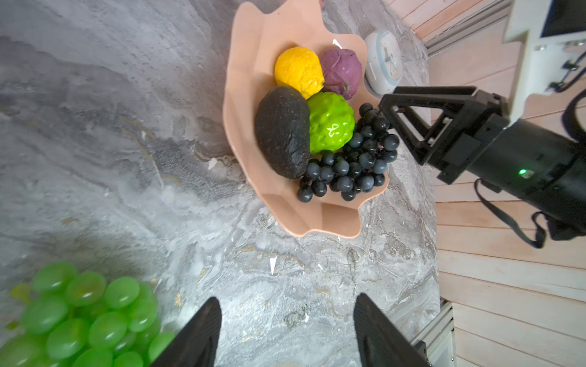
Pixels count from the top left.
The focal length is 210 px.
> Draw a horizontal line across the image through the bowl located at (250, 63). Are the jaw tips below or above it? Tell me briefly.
In the image, the jaw tips are below the bowl located at (250, 63).
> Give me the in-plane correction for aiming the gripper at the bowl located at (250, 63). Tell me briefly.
Shift 34 mm to the left and 100 mm up.
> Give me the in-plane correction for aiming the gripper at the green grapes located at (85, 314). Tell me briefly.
Shift 123 mm to the left and 33 mm down.
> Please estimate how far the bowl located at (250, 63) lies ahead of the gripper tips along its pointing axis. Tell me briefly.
The bowl located at (250, 63) is 178 mm ahead.
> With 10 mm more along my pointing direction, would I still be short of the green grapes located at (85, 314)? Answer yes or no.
yes
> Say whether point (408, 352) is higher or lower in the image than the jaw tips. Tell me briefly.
Point (408, 352) is lower in the image.
